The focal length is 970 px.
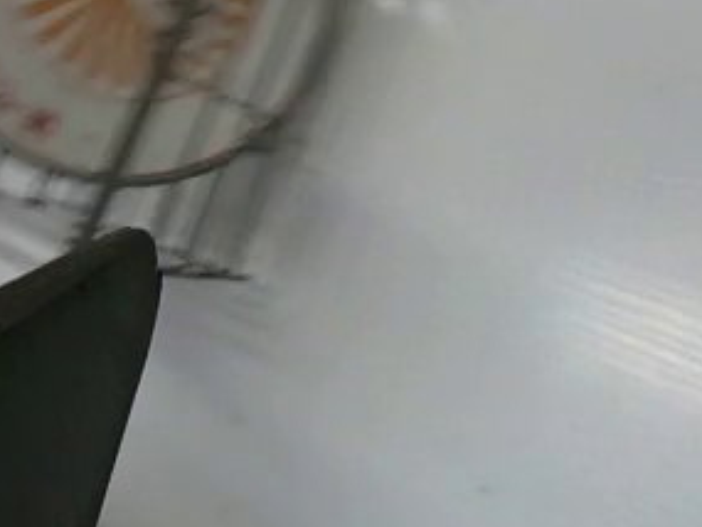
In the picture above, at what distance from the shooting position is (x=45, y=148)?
1.422ft

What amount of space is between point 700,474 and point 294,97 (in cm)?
26.1

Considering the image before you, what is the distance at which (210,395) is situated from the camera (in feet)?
1.59

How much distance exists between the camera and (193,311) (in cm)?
51.1

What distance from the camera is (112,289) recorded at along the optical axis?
0.14 meters

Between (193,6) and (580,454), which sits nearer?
(580,454)

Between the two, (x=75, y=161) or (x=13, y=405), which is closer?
(x=13, y=405)

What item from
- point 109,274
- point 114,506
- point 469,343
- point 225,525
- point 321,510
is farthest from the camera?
point 114,506

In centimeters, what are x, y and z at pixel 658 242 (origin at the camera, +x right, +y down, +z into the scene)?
(11.1, -0.7, 34.0)

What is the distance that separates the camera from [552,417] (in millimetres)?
353

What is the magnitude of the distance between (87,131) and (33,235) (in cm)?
22.2

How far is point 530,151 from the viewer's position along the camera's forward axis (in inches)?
15.33

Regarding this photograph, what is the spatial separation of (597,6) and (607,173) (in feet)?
0.25

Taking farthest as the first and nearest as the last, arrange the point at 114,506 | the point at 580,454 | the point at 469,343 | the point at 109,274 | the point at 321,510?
the point at 114,506 > the point at 321,510 > the point at 469,343 > the point at 580,454 > the point at 109,274

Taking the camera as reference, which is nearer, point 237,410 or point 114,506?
point 237,410

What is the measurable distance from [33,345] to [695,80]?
0.29 meters

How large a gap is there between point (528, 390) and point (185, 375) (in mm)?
201

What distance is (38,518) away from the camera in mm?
119

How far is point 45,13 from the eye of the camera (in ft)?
1.42

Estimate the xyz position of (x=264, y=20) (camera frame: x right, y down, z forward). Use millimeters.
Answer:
(-41, -117, 463)

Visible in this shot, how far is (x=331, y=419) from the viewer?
42.7 centimetres

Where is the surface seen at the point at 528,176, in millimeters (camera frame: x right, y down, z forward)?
(72, -36, 388)

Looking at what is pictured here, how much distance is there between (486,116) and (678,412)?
0.15 metres
